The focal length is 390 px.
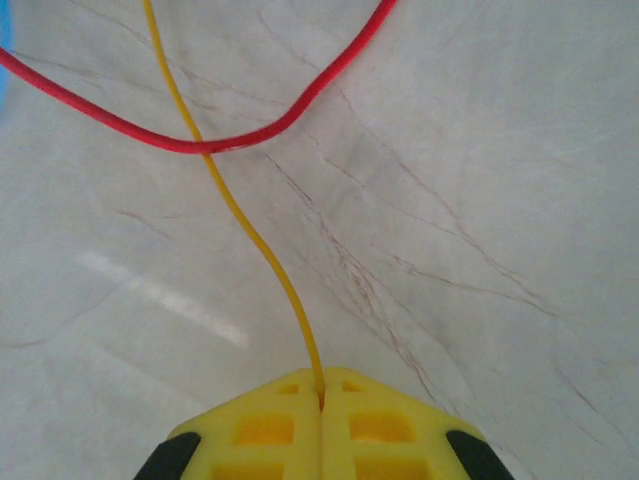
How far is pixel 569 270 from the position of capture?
0.316ft

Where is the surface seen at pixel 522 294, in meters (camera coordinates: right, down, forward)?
(0.052, 0.013, 0.098)

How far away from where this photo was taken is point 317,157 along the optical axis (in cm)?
9.8

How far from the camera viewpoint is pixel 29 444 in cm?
11.5

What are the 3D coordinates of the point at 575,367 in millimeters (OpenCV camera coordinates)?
(67, 32, 99)

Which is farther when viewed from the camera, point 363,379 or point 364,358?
point 364,358

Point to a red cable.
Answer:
(201, 147)

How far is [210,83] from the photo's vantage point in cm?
9.7

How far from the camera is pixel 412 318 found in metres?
0.10

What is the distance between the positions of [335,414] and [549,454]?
0.237 feet

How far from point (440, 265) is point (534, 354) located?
0.110ft

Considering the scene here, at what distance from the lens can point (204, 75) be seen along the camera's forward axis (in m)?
0.10

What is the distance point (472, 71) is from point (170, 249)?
0.287ft

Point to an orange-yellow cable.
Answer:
[251,230]

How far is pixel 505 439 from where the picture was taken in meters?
0.10

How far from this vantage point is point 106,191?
10.3 cm

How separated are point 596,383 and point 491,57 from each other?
0.09 meters
